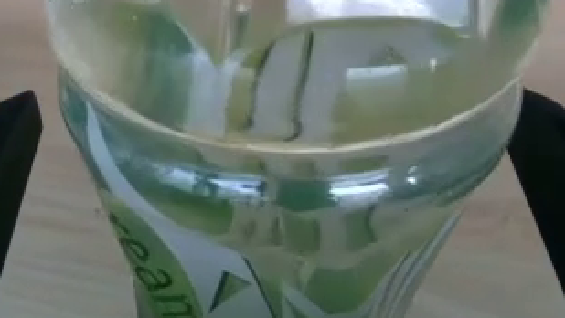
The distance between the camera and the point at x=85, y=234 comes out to 25.6 centimetres.
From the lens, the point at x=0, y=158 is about 9.4 centimetres away.
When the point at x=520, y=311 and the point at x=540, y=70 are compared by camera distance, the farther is the point at x=540, y=70.
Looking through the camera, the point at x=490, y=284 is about 24.9 centimetres away.
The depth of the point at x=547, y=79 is 35.1 centimetres.
